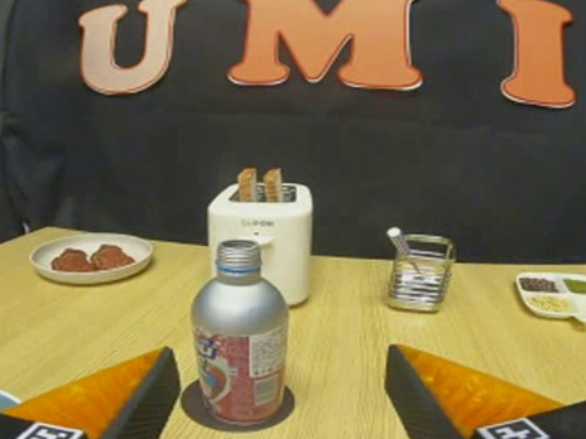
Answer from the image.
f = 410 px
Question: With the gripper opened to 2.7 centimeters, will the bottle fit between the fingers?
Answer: Nope

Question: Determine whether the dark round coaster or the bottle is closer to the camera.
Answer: The bottle

